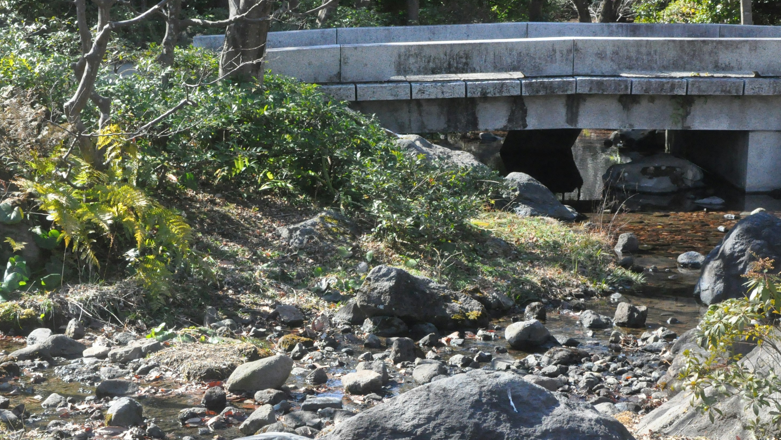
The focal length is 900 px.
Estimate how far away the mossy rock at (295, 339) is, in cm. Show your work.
Endpoints: (277, 346), (312, 339)
Actual span ≈ 31.2 cm
Span in the image = sqrt((312 - 277)^2 + (346 - 339)^2) = 36 px
Depth = focal length * actual span / span in the image = 900 * 31.2 / 36 = 780.0 cm
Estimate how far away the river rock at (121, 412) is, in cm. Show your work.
Endpoints: (105, 414), (142, 414)
Actual span ≈ 24.8 cm
Span in the image = 142 - 105 = 37 px
Depth = focal length * actual span / span in the image = 900 * 24.8 / 37 = 603.2 cm
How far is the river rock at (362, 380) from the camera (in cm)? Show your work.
Endpoints: (343, 387), (383, 376)
Actual span ≈ 31.2 cm
Span in the image = sqrt((383 - 343)^2 + (387 - 376)^2) = 41 px
Depth = focal length * actual span / span in the image = 900 * 31.2 / 41 = 684.9 cm
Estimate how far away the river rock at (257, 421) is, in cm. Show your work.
Endpoints: (239, 430), (273, 410)
Actual span ≈ 26.3 cm
Span in the image = sqrt((273 - 239)^2 + (430 - 410)^2) = 39 px
Depth = focal length * actual span / span in the image = 900 * 26.3 / 39 = 606.9 cm
